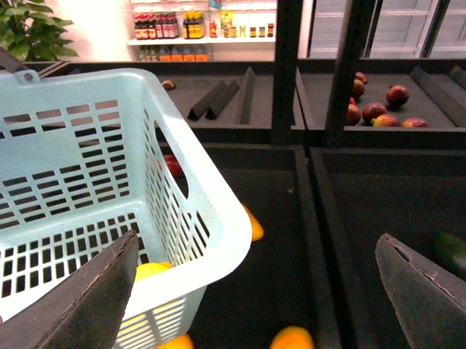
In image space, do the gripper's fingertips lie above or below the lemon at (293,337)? Above
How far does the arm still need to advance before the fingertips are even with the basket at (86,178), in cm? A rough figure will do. 25 centimeters
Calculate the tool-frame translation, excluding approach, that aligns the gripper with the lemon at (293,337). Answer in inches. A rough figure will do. Right 3 inches and down 13 inches
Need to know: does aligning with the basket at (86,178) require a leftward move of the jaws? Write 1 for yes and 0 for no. 1
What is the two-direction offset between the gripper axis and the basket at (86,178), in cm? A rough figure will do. Left 20 centimeters and down 12 centimeters
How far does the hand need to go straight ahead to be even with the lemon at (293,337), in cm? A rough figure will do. 16 centimeters
